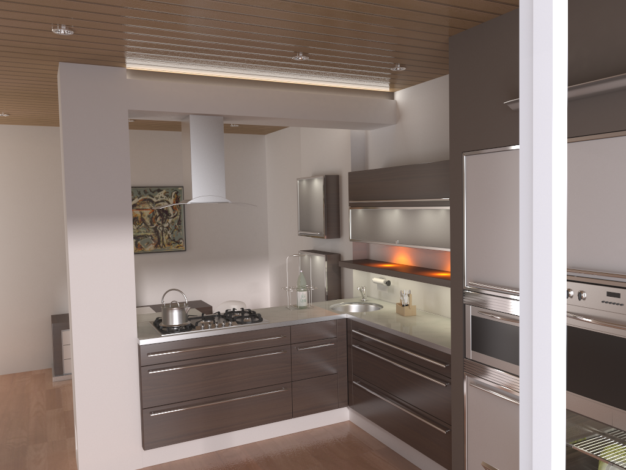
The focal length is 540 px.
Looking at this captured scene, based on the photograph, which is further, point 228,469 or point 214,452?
point 214,452

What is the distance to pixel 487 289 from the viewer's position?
114 inches

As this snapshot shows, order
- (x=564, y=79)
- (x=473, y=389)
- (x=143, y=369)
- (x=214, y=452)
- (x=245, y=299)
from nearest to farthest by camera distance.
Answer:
1. (x=564, y=79)
2. (x=473, y=389)
3. (x=143, y=369)
4. (x=214, y=452)
5. (x=245, y=299)

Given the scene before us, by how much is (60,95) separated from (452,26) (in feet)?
7.99

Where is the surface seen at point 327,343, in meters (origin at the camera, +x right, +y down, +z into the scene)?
(0.11, 0.84, 4.24)

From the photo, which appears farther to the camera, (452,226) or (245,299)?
(245,299)

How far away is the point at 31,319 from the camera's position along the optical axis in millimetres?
6000

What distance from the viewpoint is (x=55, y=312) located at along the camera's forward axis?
611 cm

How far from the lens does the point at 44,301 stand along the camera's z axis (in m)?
6.05

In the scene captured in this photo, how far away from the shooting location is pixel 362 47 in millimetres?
3213

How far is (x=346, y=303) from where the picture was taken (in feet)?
15.7

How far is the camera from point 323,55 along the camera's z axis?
3367 mm

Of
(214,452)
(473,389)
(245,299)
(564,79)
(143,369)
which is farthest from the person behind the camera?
(245,299)

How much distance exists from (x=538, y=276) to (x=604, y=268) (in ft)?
6.62

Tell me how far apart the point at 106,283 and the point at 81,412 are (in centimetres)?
85

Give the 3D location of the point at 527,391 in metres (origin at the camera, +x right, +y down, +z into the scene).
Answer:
(0.22, 0.16, 0.56)

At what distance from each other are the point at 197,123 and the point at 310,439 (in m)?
2.49

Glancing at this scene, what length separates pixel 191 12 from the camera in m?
2.57

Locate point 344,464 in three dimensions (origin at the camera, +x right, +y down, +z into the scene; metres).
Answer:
(0.22, 1.57, 3.71)

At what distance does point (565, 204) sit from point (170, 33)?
2.77 m

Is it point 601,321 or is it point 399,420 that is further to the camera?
point 399,420

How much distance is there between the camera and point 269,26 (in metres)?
2.79

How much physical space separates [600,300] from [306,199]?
345cm
